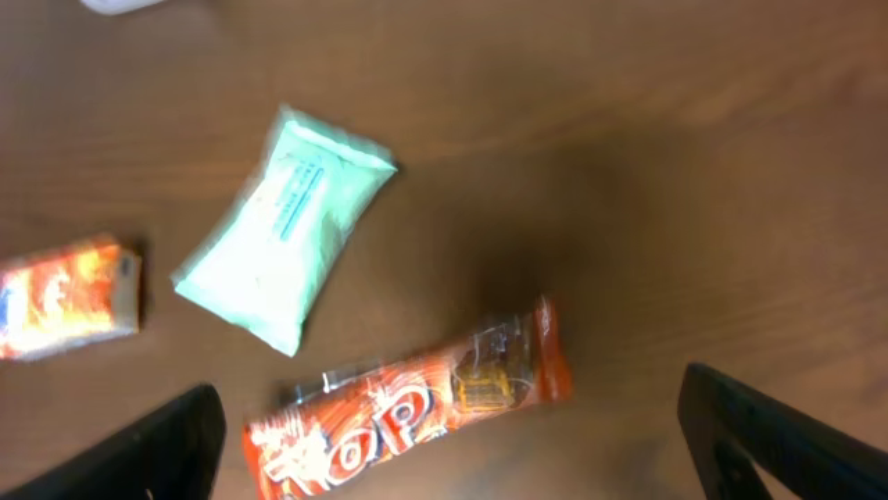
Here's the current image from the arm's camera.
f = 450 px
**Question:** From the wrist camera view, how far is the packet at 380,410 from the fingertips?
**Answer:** 145 mm

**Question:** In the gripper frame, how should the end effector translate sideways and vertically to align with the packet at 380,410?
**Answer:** 31 mm to the left, 99 mm down

